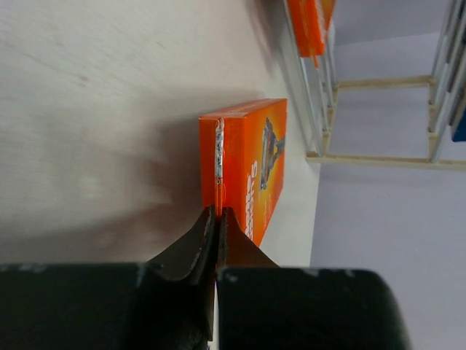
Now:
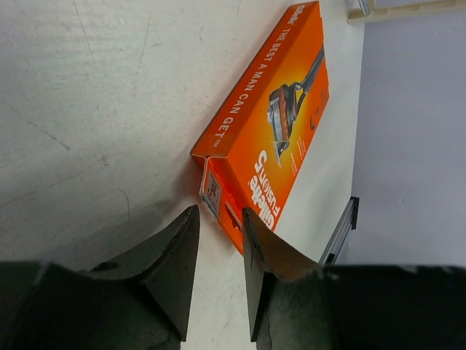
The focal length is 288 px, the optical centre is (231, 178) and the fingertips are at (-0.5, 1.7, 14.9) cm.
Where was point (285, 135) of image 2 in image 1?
[265, 175]
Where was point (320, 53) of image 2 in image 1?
[284, 138]
